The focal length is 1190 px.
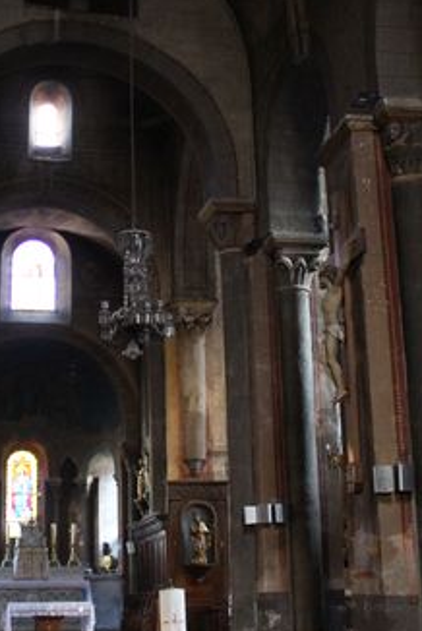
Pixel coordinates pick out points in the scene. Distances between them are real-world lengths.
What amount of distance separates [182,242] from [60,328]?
6286 millimetres

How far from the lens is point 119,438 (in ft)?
100

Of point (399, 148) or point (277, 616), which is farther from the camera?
point (277, 616)

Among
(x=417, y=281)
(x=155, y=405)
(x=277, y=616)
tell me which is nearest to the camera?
(x=417, y=281)

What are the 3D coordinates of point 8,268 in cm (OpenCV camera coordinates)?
(-497, -117, 2915)

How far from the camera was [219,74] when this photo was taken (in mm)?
17234

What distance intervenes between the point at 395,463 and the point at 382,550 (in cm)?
80

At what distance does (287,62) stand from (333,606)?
23.1 feet

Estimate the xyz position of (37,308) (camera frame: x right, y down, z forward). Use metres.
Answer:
(-4.27, -0.17, 29.32)

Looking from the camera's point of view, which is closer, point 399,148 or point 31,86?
point 399,148

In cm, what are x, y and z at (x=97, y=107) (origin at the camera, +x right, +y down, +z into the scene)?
(-244, -448, 2536)

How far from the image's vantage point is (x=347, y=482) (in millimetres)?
12119

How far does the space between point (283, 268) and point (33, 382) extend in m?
17.4

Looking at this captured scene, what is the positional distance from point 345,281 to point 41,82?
569 inches

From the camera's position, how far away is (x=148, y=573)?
24309mm

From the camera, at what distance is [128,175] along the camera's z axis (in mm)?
25310

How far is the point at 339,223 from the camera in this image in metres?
12.6

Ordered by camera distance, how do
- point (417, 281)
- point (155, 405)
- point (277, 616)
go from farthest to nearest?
1. point (155, 405)
2. point (277, 616)
3. point (417, 281)

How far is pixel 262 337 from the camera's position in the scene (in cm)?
1594

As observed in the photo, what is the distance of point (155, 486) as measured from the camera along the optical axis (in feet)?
78.7

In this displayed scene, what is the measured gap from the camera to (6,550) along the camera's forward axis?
30774mm

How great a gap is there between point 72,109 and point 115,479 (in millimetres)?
10462
